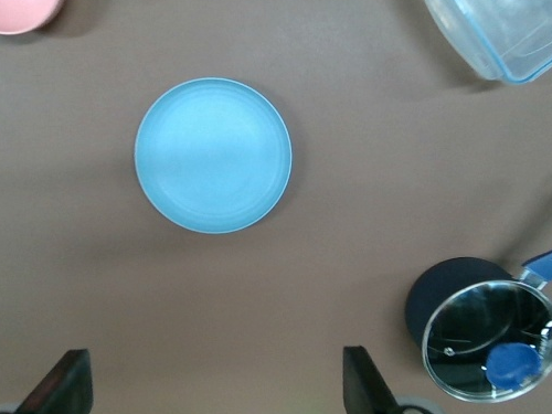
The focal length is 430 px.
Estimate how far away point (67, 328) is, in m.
0.629
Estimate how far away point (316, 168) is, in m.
0.562
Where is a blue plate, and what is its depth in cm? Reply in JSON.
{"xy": [213, 154], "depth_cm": 56.2}
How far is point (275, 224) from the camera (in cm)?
58.2
